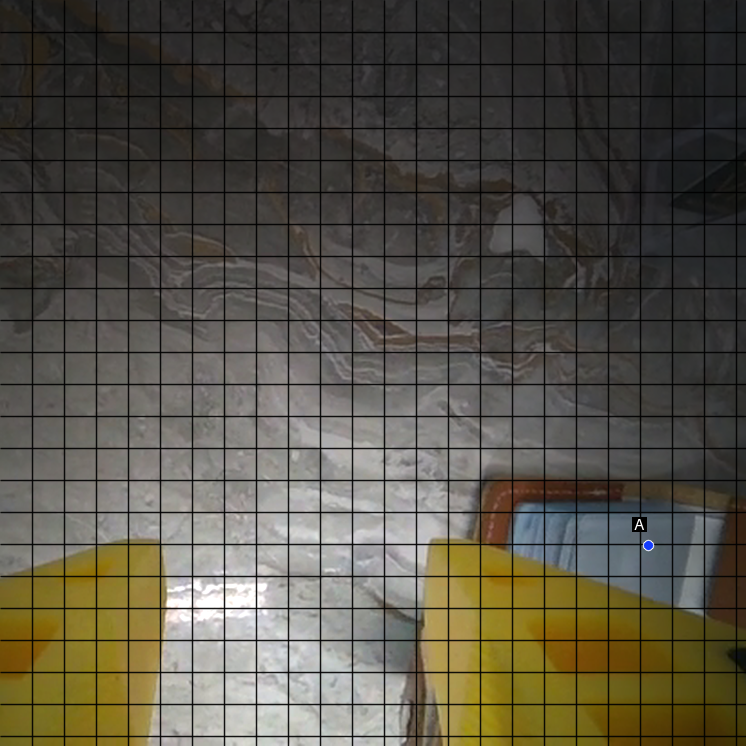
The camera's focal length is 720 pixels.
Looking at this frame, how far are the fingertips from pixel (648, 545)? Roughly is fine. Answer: 173 millimeters.
